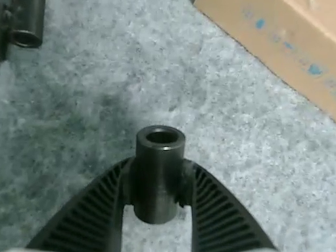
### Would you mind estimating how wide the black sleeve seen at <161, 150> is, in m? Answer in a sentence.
Width-wise, the black sleeve seen at <161, 150> comes in at 0.021 m.

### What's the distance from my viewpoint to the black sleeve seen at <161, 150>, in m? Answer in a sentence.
The black sleeve seen at <161, 150> lies at roughly 0.108 m from the camera.

